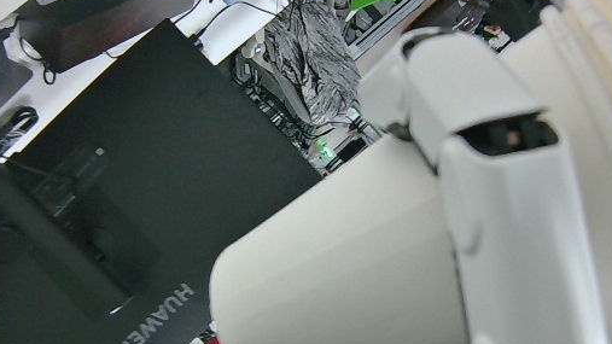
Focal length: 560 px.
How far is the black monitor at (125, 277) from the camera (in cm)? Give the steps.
Physical span ≈ 29.6 cm
Edges: (16, 164), (187, 342)
Span in pixels = √((187 − 16)² + (342 − 164)²) = 247 px
Depth = focal length × physical span / span in pixels = 560 × 29.6 / 247 = 67.1 cm
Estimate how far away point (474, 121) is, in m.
0.081
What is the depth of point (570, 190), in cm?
7.4
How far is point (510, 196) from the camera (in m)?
0.074
